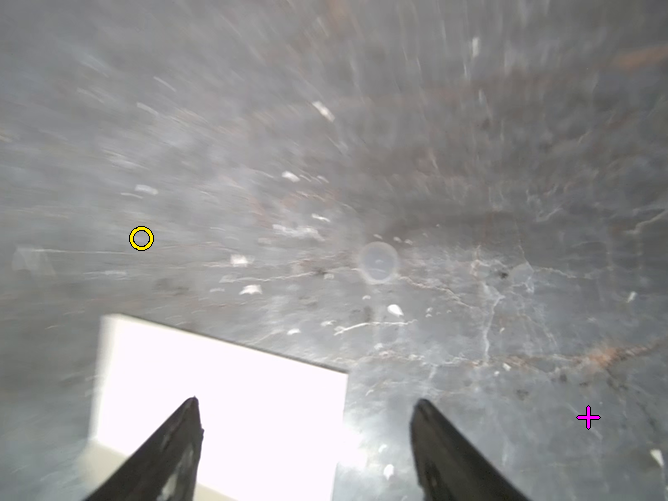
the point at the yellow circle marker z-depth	23.8 centimeters.
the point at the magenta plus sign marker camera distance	18.6 centimeters.
